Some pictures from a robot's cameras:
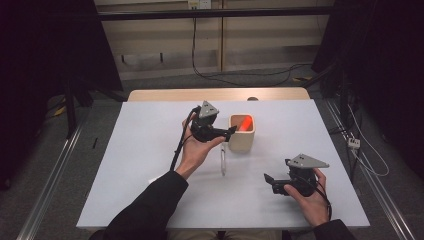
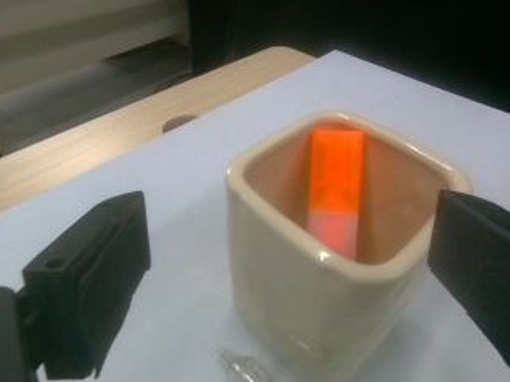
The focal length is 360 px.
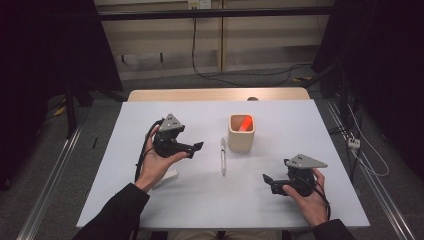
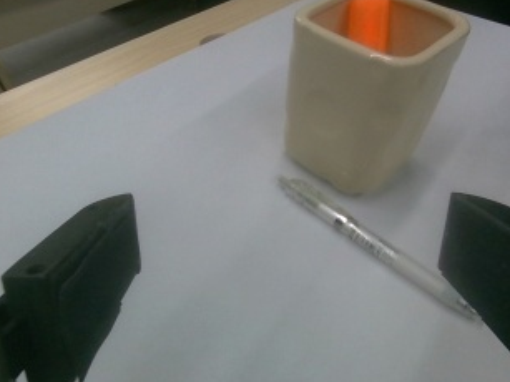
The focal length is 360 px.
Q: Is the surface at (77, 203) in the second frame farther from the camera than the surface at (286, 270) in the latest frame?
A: Yes
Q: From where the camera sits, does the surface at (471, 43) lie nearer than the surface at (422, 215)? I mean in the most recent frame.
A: No
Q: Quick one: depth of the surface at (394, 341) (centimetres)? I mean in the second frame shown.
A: 20.8
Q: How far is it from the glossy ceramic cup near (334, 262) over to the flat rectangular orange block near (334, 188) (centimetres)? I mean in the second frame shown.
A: 6.7
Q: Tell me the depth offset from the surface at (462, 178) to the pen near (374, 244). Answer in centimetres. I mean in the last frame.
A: -4.8
